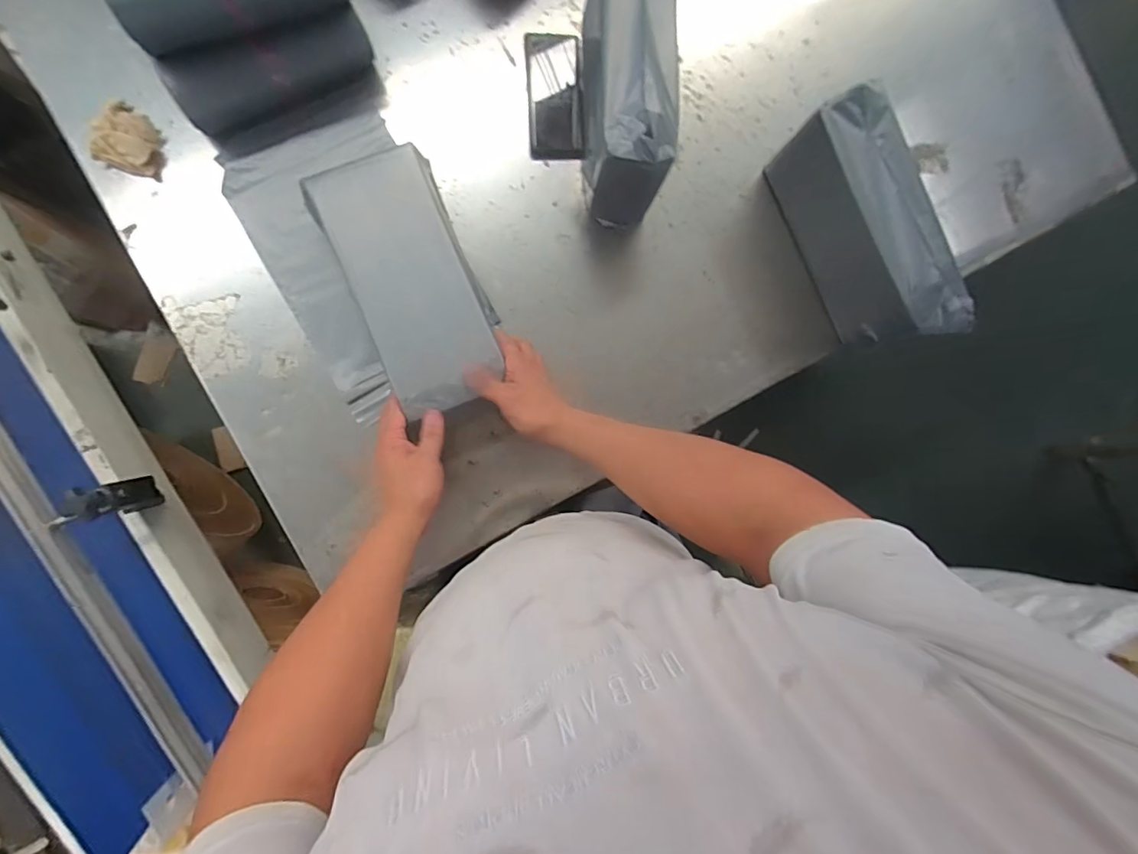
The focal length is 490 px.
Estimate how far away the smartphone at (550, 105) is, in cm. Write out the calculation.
Edge pixels: (552, 33), (556, 161)
Actual size parallel to the image plane ≈ 17.6 cm
Size in pixels = sqrt((556 - 552)^2 + (161 - 33)^2) = 128 px
Depth = focal length * actual size / size in pixels = 490 * 17.6 / 128 = 67.4 cm
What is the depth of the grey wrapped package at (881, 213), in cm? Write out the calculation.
Edge pixels: (842, 93), (947, 333)
Actual size parallel to the image plane ≈ 35.0 cm
Size in pixels = sqrt((947 - 842)^2 + (333 - 93)^2) = 262 px
Depth = focal length * actual size / size in pixels = 490 * 35.0 / 262 = 65.5 cm
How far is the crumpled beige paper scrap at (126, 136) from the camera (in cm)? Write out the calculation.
Edge pixels: (125, 102), (126, 173)
Actual size parallel to the image plane ≈ 8.8 cm
Size in pixels = sqrt((126 - 125)^2 + (173 - 102)^2) = 71 px
Depth = focal length * actual size / size in pixels = 490 * 8.8 / 71 = 60.7 cm
